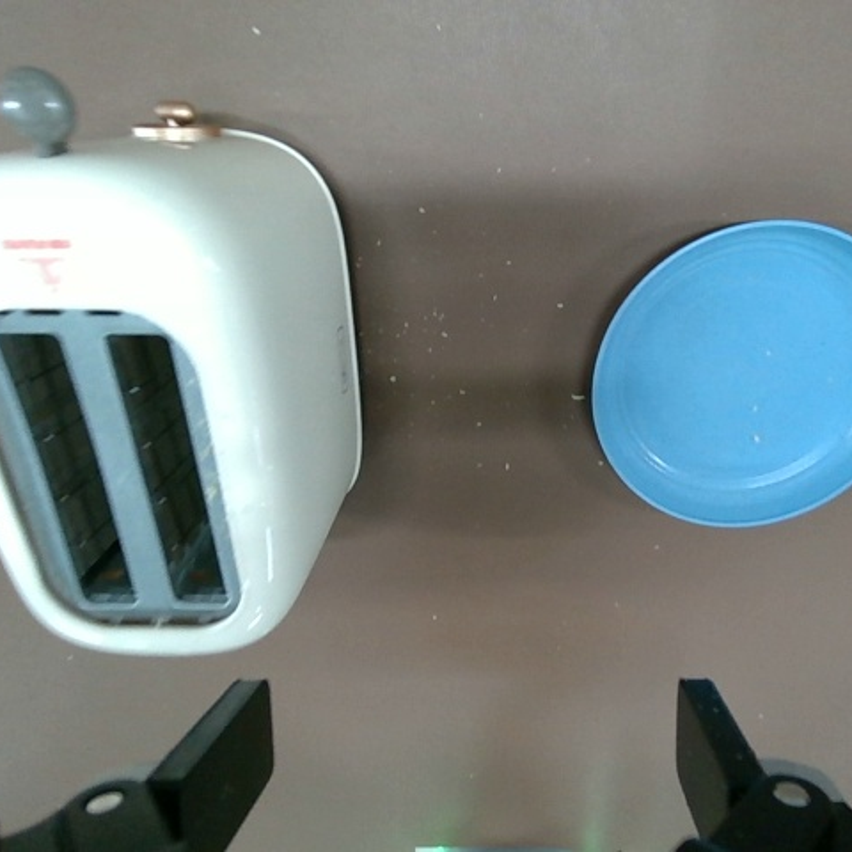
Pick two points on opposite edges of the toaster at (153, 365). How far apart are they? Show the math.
Physical span ≈ 24.9 cm
Opposite edges: (153, 123), (153, 654)
Apparent span = 654 - 123 = 531 px
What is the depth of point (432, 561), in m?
0.498
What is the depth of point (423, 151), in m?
0.376
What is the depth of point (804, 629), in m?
0.531
